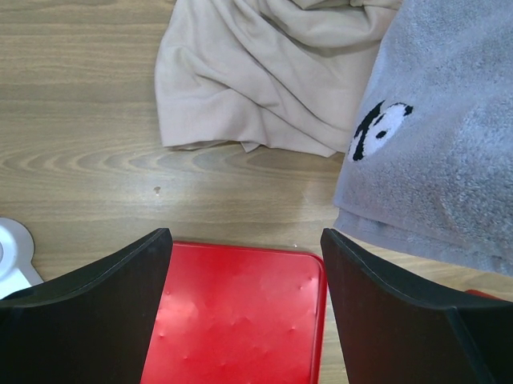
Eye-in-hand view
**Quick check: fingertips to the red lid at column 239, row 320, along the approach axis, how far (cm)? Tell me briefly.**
Something like 2.8 centimeters.

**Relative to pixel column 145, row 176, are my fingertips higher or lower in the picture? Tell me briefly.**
In the picture, the fingertips appear lower than pixel column 145, row 176.

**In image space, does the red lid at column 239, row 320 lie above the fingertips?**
No.

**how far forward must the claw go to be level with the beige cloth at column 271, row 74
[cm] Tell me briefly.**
21.1 centimeters or so.

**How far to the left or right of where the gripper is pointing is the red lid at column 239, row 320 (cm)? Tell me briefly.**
1.4 centimeters left or so.

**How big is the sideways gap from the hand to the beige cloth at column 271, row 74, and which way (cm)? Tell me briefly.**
1.9 centimeters right, roughly.

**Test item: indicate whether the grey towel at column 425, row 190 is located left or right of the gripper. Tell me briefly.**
Right for the grey towel at column 425, row 190.

